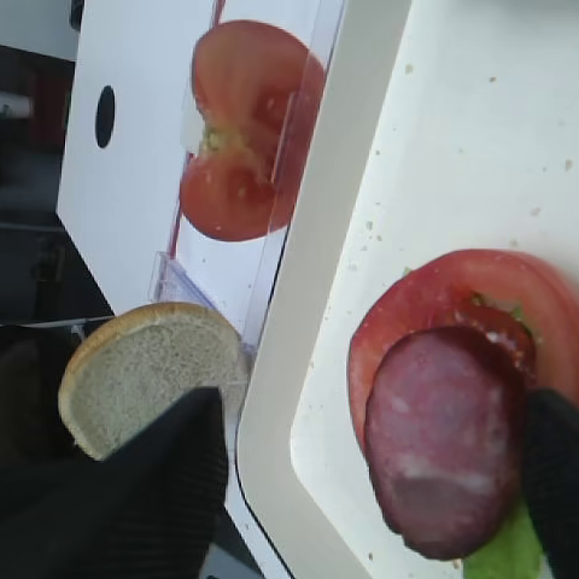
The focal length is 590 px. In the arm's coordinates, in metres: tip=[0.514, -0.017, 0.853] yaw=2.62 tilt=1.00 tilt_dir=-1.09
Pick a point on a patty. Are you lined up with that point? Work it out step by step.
Patty: pixel (445, 439)
Spot straight below the gripper: (486, 419)
Error right in the picture ≈ -0.012 m
Error up in the picture ≈ -0.006 m
Picture right, in the arm's axes = (cos(yaw), sin(yaw)) = (cos(2.62), sin(2.62)) = (-0.867, 0.498)
Picture up, in the arm's axes = (-sin(yaw), cos(yaw)) = (-0.498, -0.867)
Move = error right × picture right + error up × picture up = -0.012 × (-0.867, 0.498) + (-0.006) × (-0.498, -0.867) = (0.013, -0.001) m
Goal = tip + move = (0.514, -0.017) + (0.013, -0.001) = (0.527, -0.018) m
Length of the move = √(0.013² + (-0.001)²) = 0.013 m
Lined up (within 0.02 m)? 0.013 < 0.02, so yes
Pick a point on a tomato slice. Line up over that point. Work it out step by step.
Tomato slice: pixel (518, 313)
Spot straight below the gripper: (486, 419)
Error right in the picture ≈ -0.006 m, ignoring height (the point only appears right of the landing spot because of the viewpoint)
Error up in the picture ≈ 0.026 m
Picture right, in the arm's axes = (cos(yaw), sin(yaw)) = (cos(2.62), sin(2.62)) = (-0.867, 0.498)
Picture up, in the arm's axes = (-sin(yaw), cos(yaw)) = (-0.498, -0.867)
Move = error right × picture right + error up × picture up = -0.006 × (-0.867, 0.498) + 0.026 × (-0.498, -0.867) = (-0.008, -0.026) m
Goal = tip + move = (0.514, -0.017) + (-0.008, -0.026) = (0.506, -0.043) m
Length of the move = √((-0.008)² + (-0.026)²) = 0.027 m
Lined up already (within 0.02 m)? 0.027 ≥ 0.02, so no
